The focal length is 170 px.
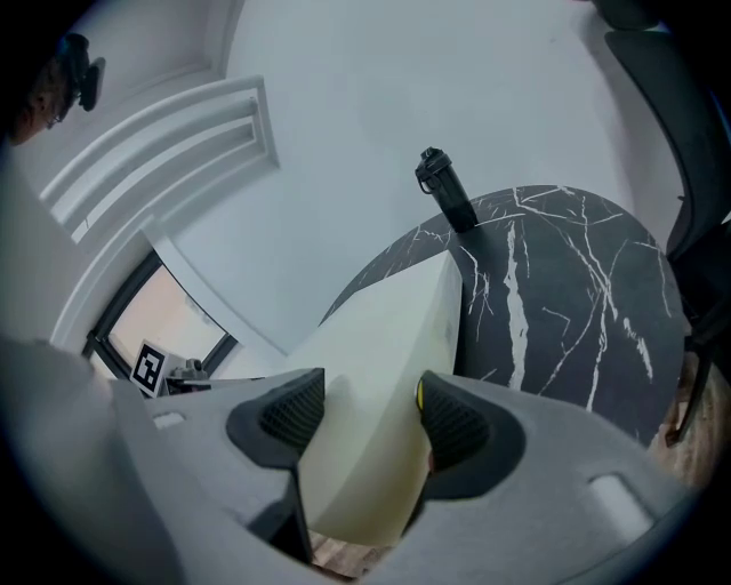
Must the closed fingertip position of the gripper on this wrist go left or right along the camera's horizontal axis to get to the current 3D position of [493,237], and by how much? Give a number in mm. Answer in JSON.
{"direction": "right", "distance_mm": 271}

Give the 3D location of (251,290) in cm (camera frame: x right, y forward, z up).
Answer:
(-75.4, 100.5, -3.2)

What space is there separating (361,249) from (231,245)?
953mm

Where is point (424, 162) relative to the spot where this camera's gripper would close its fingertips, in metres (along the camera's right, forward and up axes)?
(0.139, 0.234, 0.339)

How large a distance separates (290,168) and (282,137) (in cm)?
24.3

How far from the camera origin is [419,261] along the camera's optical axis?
0.450 metres

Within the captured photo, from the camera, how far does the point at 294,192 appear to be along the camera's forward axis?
4.048 ft

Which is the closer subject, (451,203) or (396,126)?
(451,203)

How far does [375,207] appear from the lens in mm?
1019

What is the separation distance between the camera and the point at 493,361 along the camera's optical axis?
0.157 metres

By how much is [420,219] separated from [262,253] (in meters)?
1.042

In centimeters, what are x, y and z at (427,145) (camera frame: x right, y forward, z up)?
(26.4, 61.0, 61.4)

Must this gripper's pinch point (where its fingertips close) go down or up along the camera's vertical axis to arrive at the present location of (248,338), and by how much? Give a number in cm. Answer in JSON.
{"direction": "down", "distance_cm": 28.2}

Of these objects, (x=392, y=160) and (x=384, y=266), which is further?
(x=392, y=160)

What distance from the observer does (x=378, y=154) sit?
0.761 m

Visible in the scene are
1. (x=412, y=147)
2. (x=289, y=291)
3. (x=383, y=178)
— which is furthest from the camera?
(x=289, y=291)

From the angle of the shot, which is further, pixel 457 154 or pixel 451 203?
pixel 457 154

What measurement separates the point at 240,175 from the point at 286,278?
0.895 m

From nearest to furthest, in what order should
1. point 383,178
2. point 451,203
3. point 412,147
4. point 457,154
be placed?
point 451,203 → point 457,154 → point 412,147 → point 383,178

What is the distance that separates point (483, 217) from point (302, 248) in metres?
1.158

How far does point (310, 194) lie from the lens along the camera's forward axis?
123.5 cm

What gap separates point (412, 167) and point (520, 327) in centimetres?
83.6

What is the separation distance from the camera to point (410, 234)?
26.41 inches

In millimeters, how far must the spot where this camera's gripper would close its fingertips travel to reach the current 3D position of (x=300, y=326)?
1171

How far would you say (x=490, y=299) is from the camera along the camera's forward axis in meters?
0.217

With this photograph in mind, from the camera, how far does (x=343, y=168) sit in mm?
925

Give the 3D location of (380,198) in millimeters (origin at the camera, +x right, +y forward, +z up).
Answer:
(80, 950, 516)
